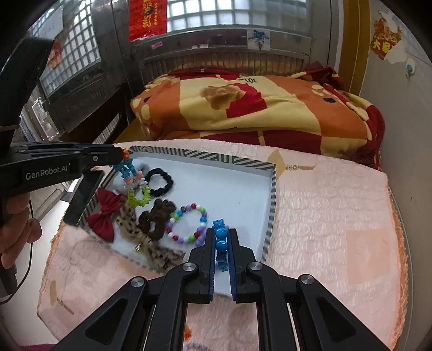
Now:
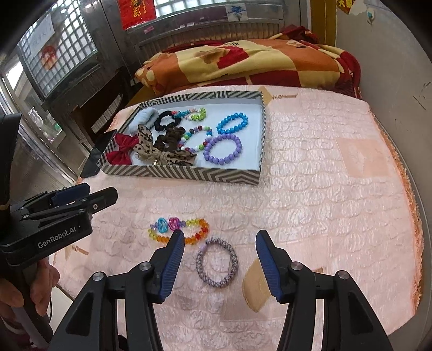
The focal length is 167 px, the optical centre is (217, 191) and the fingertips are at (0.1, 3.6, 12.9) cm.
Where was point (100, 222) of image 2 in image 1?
[83, 288]
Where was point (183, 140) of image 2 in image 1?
[172, 221]
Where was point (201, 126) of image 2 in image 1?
[195, 204]
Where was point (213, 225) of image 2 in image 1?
[196, 332]
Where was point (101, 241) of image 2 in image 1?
[85, 307]
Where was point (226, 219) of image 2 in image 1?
[210, 329]
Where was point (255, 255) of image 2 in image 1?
out of view
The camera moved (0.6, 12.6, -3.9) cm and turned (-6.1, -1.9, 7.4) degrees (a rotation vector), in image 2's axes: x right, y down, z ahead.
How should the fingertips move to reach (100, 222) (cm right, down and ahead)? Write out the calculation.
In image 1: (83, 288)
Lens distortion: too large to triangulate
Depth by eye ~ 25.4 cm
Right of the camera ~ -22.0 cm
Down from the camera ~ 5.8 cm
From the fingertips = (right, down, depth) - fingertips = (-22.0, 5.8, 25.4) - (0.1, 3.6, 12.9) = (-22.1, 2.2, 12.5) cm
Would closing now pinch that exact spot? no
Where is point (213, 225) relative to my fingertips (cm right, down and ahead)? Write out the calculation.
In image 1: (196, 332)
Lens distortion: too large to triangulate
Depth by eye ~ 22.1 cm
Right of the camera = (x - centre x) * depth / focal length = (213 - 217) * 22.1 / 167 = -0.5 cm
Down from the camera = (y - centre y) * depth / focal length = (225 - 191) * 22.1 / 167 = 4.5 cm
From the fingertips = (right, down, depth) - fingertips = (-0.5, 4.5, 22.1) - (0.1, 3.6, 12.9) = (-0.6, 0.9, 9.2) cm
Would closing now pinch that exact spot? no
